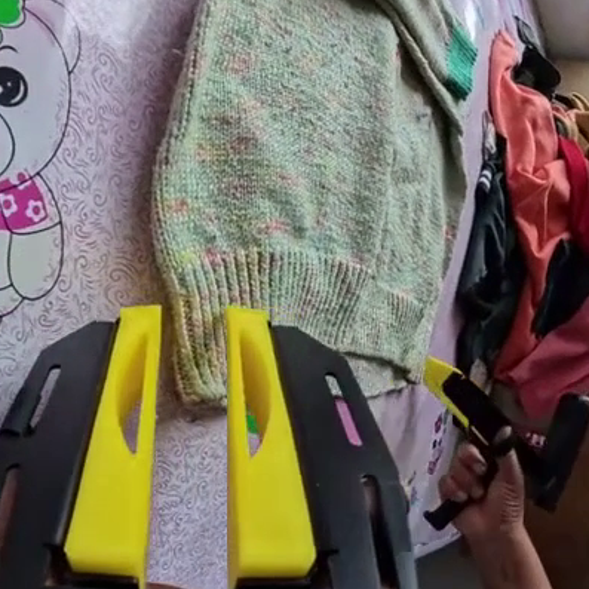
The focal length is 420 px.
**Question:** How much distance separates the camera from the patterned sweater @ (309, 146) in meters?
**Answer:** 0.263 m

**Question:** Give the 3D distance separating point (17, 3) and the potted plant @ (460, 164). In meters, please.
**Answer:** This photo doesn't show any potted plant.

